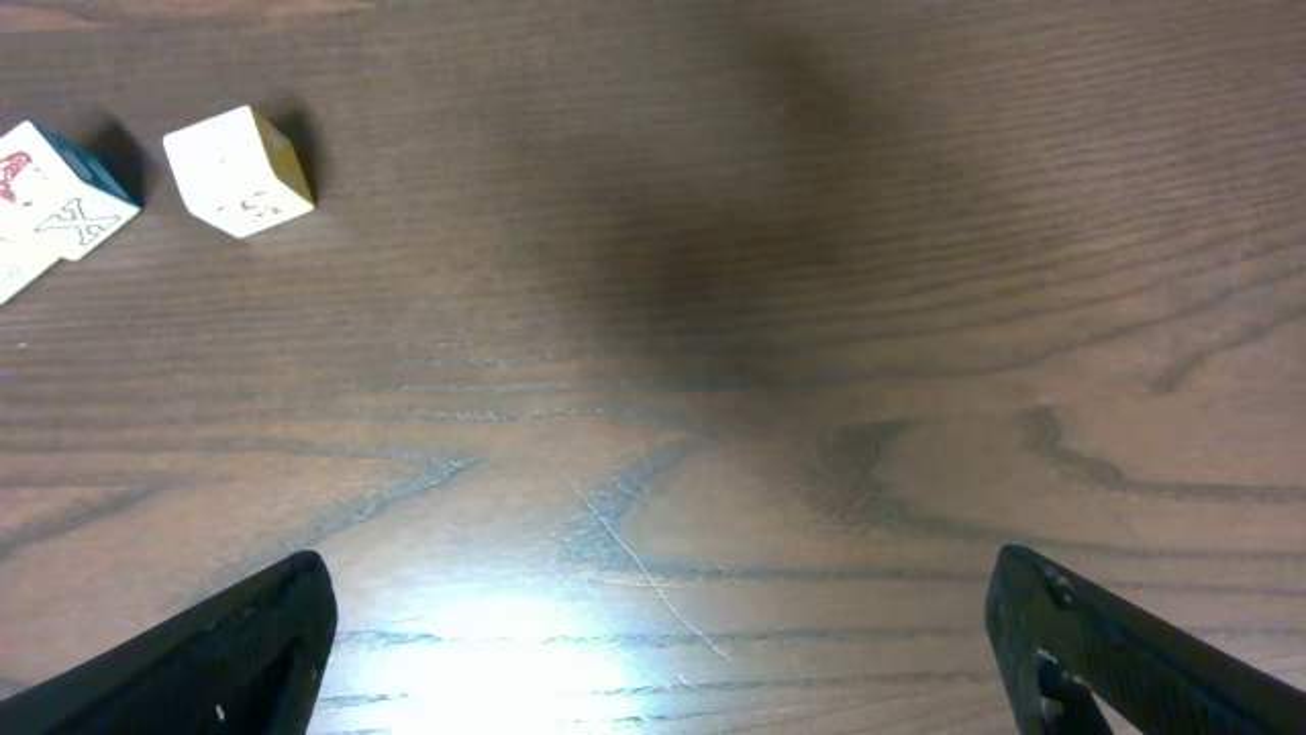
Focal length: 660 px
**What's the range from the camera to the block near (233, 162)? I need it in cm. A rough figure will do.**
around 22 centimetres

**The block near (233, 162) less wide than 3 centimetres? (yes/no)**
no

